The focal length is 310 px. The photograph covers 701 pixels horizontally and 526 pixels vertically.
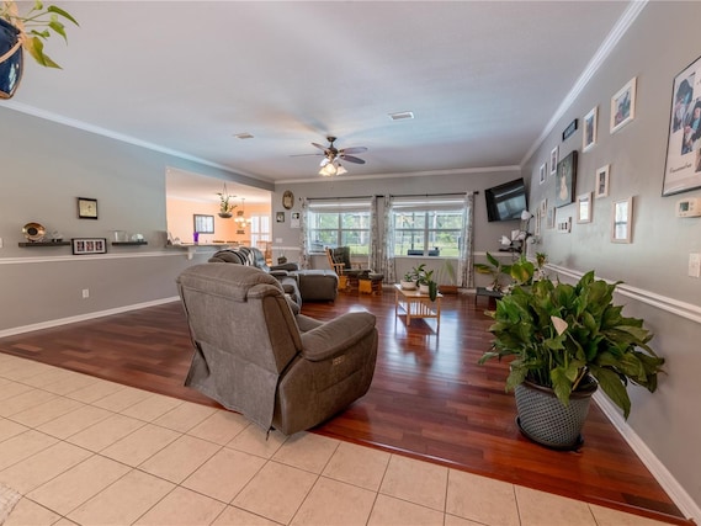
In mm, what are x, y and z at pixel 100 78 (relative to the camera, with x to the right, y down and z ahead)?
(-2360, -1745, 2981)

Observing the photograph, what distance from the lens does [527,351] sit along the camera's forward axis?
1.81 meters

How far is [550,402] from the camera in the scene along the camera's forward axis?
175cm

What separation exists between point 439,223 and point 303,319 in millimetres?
5345

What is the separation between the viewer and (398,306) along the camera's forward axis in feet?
17.1

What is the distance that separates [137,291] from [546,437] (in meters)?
5.60

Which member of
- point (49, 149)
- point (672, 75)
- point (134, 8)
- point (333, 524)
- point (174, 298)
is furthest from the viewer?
point (174, 298)

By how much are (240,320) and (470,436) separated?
1.53 m

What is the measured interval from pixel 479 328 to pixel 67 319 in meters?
5.47

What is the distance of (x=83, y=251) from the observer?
4.32 metres

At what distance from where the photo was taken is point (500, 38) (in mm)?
2317

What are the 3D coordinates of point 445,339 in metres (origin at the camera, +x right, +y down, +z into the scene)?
(1.12, 0.90, 3.67)

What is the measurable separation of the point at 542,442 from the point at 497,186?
18.0ft

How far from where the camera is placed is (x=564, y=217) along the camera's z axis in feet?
10.8

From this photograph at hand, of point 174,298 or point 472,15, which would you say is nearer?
point 472,15

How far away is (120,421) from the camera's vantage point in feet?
6.72

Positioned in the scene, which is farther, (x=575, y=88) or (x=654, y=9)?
(x=575, y=88)

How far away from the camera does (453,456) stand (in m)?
1.73

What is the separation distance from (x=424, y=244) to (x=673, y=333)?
5839 mm

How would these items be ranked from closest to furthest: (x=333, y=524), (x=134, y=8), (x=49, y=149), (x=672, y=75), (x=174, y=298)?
(x=333, y=524) → (x=672, y=75) → (x=134, y=8) → (x=49, y=149) → (x=174, y=298)

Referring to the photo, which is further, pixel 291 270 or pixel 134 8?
pixel 291 270

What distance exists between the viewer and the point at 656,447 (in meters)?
1.61

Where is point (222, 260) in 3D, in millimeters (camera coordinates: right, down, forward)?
(-1519, -28, 3731)
